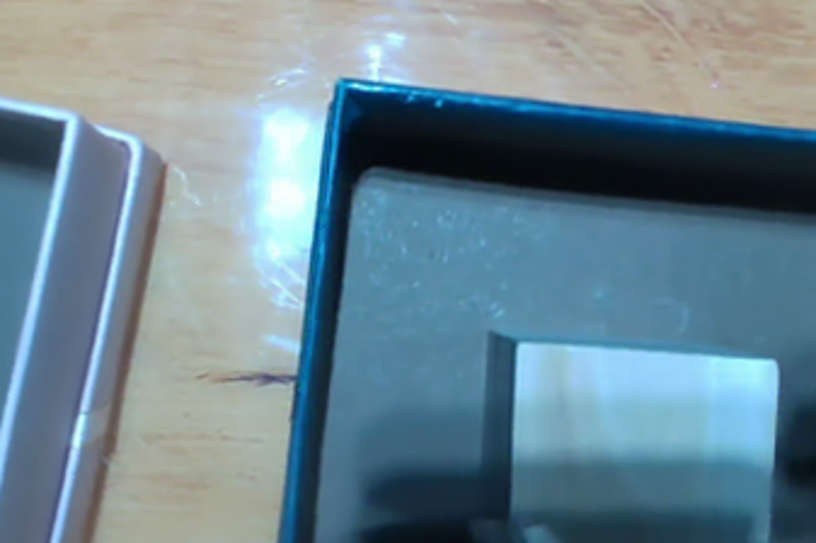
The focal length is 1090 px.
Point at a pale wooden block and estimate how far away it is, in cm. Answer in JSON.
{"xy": [645, 420], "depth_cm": 24.3}
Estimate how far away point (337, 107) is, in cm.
23.6
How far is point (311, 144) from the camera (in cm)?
31.8
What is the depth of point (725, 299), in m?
0.304
